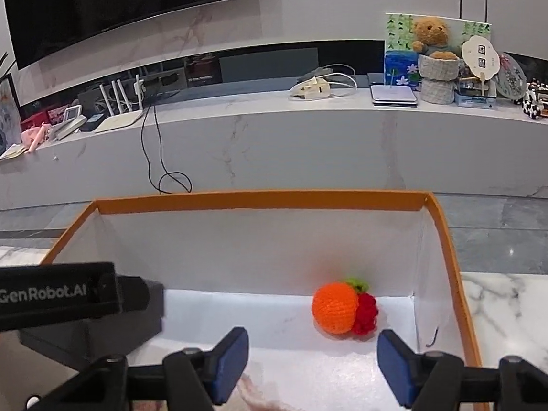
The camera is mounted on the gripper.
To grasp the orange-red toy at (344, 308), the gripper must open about 5.2 cm.
